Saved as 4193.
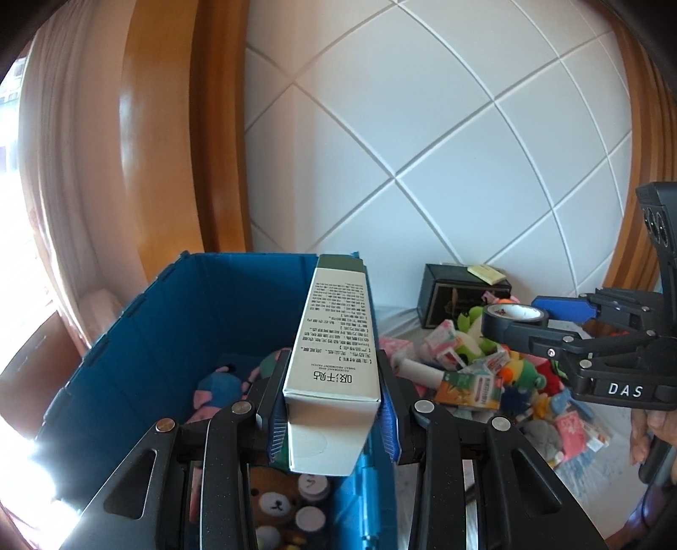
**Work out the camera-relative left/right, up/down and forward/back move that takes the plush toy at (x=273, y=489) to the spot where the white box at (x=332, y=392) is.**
Right 9.3 centimetres, up 27.4 centimetres, back 22.2 centimetres

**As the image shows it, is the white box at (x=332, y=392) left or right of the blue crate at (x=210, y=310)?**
Right

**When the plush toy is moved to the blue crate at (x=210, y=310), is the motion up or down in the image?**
Up

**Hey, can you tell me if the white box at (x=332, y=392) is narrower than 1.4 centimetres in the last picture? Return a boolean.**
False

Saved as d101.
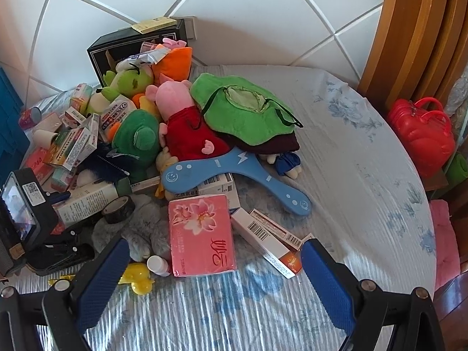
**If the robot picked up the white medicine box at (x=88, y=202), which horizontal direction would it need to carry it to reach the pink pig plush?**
Right

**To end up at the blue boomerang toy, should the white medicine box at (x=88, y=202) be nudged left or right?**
Right

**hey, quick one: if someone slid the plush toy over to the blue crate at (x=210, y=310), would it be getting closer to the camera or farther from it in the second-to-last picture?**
Farther

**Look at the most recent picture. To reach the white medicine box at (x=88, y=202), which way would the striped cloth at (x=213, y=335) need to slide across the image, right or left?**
Left

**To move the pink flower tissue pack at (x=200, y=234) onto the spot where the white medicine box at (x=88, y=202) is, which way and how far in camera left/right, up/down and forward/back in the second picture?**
Left 18.6 centimetres, up 3.9 centimetres, forward 1.3 centimetres

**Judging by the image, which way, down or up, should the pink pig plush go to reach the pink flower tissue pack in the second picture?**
Down

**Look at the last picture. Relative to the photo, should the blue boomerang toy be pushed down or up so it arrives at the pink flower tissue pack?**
Down

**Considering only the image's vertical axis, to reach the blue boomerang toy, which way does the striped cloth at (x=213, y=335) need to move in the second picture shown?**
Up

